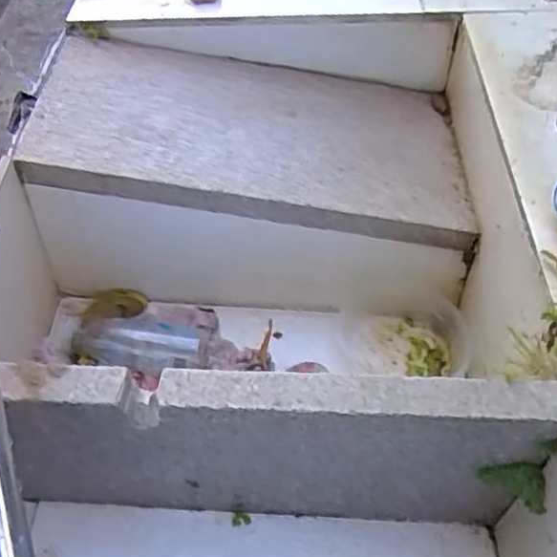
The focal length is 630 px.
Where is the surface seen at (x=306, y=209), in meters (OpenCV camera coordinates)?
(0.029, -0.075, 0.683)

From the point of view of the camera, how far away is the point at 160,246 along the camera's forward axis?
73.5 cm

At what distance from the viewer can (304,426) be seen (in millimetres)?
479

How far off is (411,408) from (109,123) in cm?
45.9

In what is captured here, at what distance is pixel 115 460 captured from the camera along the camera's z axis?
0.545 meters

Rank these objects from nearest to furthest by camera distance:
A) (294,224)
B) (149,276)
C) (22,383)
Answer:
1. (22,383)
2. (294,224)
3. (149,276)

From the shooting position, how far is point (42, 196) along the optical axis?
0.676 metres

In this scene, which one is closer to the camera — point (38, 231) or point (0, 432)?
point (0, 432)

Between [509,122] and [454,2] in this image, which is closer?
[509,122]

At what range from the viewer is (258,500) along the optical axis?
0.607m

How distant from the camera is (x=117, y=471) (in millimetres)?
568

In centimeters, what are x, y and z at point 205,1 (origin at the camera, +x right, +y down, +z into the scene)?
(-9.6, -36.5, 80.8)

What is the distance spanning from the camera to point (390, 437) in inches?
19.15

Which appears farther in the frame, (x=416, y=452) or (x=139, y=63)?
(x=139, y=63)

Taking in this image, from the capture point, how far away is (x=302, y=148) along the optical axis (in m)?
0.742

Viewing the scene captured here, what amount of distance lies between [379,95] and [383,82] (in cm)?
1.8

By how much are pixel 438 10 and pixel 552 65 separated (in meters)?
0.162

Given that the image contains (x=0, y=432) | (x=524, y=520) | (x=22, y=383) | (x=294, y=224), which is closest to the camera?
(x=0, y=432)

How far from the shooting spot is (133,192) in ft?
2.199

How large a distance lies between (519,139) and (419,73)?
24.9cm

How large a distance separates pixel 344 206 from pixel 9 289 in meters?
0.405

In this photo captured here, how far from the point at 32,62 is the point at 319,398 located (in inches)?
21.79

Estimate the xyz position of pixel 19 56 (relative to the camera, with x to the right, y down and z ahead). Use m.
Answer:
(-0.324, -0.277, 0.753)
